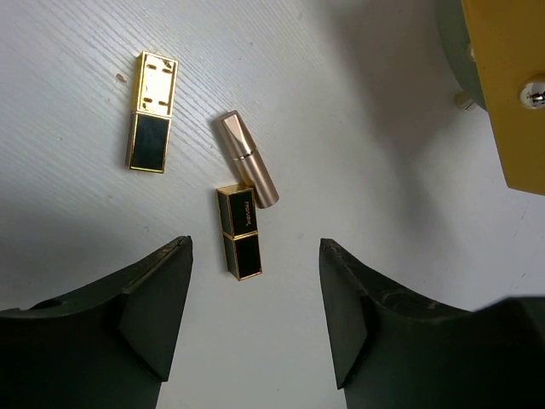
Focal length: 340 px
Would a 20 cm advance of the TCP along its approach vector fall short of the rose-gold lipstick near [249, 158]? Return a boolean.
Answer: false
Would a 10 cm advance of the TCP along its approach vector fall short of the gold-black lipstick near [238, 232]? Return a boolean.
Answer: false
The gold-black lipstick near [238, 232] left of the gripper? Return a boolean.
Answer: true
